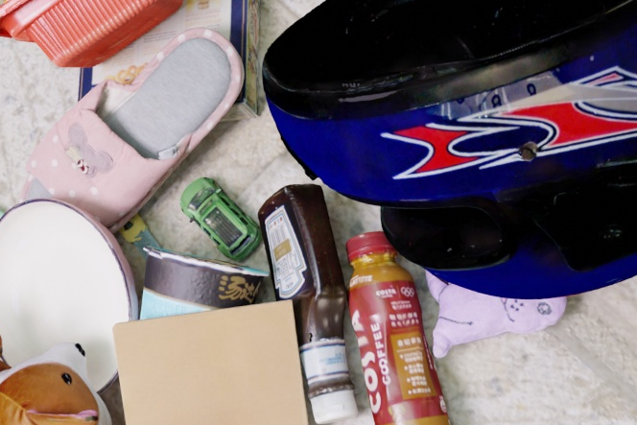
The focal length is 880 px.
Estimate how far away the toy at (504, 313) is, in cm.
69.9
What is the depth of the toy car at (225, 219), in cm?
81.0
